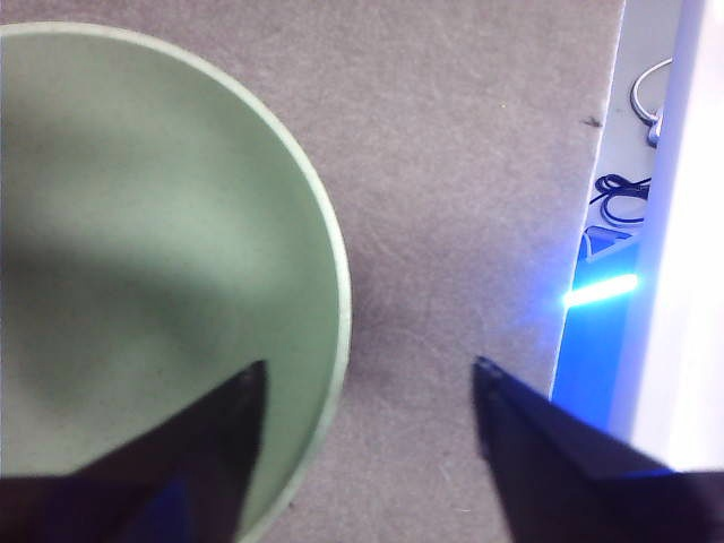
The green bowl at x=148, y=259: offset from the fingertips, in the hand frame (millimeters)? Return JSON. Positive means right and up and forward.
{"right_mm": -94, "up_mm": 0, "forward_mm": 92}

